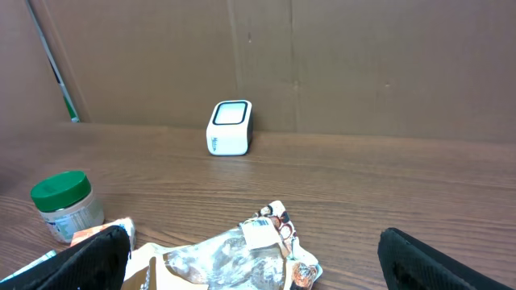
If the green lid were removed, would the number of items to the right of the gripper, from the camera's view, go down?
no
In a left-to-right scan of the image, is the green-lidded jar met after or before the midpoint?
before
